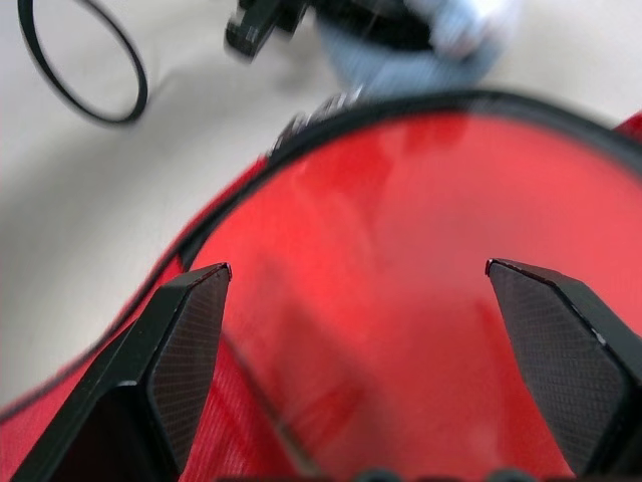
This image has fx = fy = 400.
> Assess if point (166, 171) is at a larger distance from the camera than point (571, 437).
yes
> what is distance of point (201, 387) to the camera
8.1cm
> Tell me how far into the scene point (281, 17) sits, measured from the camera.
18.4cm
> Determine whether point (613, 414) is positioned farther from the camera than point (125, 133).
no
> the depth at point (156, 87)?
22.2cm
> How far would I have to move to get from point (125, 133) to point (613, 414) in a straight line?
22.4cm
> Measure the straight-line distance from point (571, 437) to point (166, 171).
18.3cm
